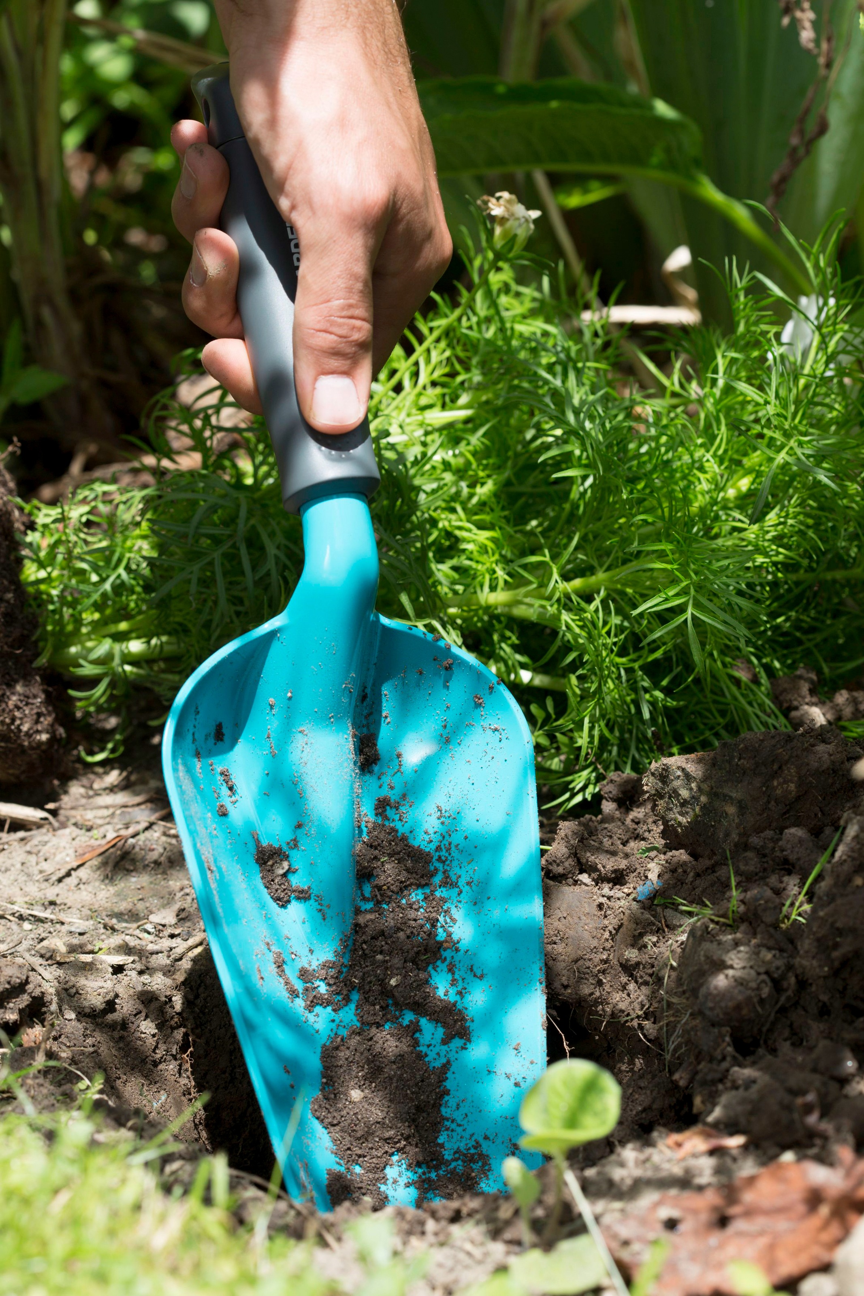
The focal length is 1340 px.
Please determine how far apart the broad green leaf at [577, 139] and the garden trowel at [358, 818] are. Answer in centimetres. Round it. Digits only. 27
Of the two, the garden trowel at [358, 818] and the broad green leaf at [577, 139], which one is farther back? broad green leaf
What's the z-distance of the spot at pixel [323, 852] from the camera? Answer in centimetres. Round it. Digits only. 38
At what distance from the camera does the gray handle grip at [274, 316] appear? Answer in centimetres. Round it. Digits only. 37
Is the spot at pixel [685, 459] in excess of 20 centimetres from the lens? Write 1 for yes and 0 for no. 1
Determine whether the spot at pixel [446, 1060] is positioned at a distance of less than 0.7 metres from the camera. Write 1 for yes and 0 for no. 1
